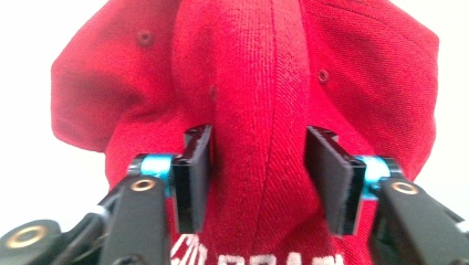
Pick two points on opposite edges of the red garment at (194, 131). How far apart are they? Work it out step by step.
Actual span: about 26.1 cm
Opposite edges: (54, 131), (434, 131)
Apparent span = 434 - 54 = 380 px
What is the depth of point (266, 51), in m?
0.10
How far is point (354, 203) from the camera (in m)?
0.08
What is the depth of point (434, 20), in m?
0.21
